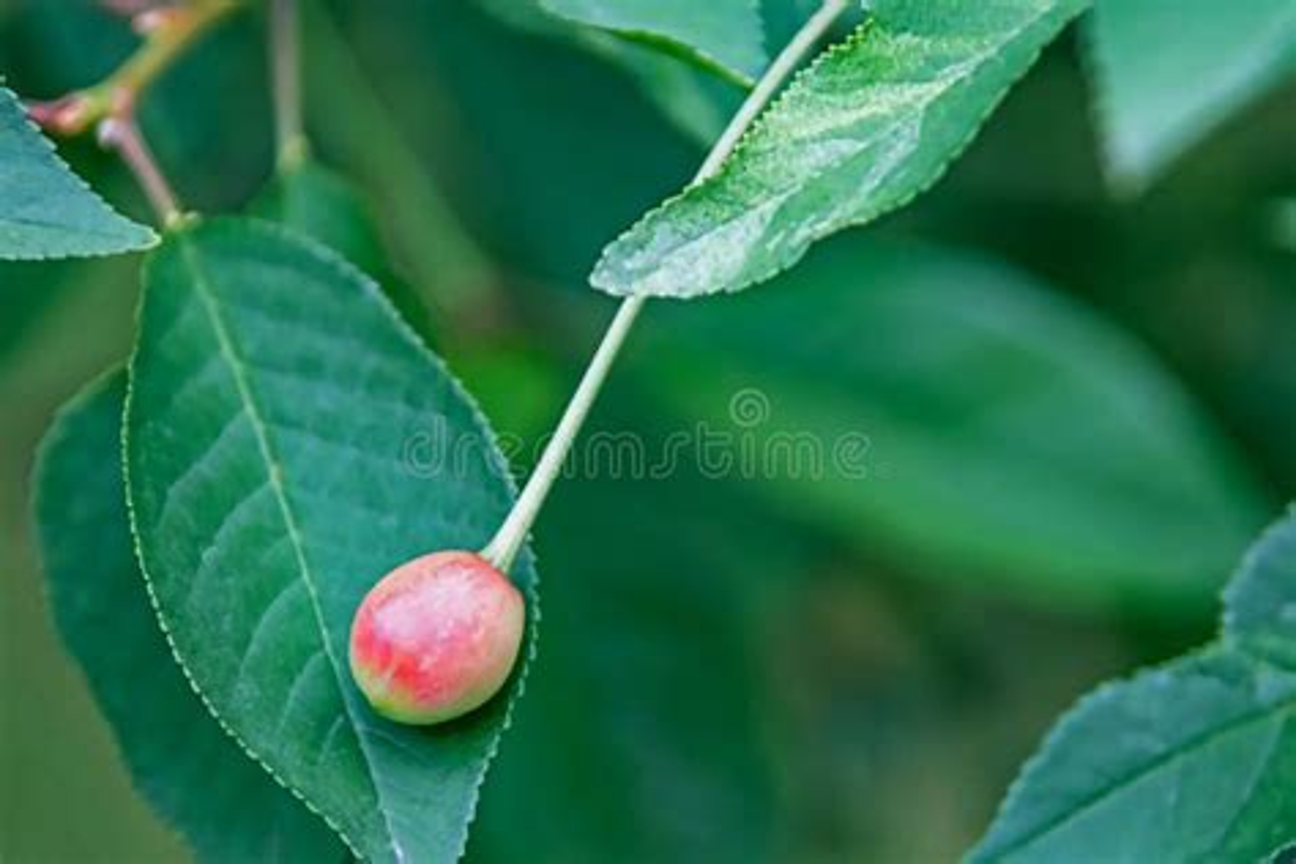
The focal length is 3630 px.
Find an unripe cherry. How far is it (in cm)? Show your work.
Pixel: (436, 638)
Edge pixels: (370, 698), (504, 575)
Size in the image = √((504 − 370)² + (698 − 575)²) = 182 px
Physical size ≈ 1.1 cm
Depth = focal length × physical size / size in the image = 3630 × 1.1 / 182 = 21.9 cm
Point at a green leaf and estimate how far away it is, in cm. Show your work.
Pixel: (963, 425)
Edge pixels: (657, 315), (1253, 529)
Size in the image = √((1253 − 657)² + (529 − 315)²) = 633 px
Physical size ≈ 6.2 cm
Depth = focal length × physical size / size in the image = 3630 × 6.2 / 633 = 35.6 cm
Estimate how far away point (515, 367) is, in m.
0.338
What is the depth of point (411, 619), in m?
0.225
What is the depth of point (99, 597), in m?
0.257
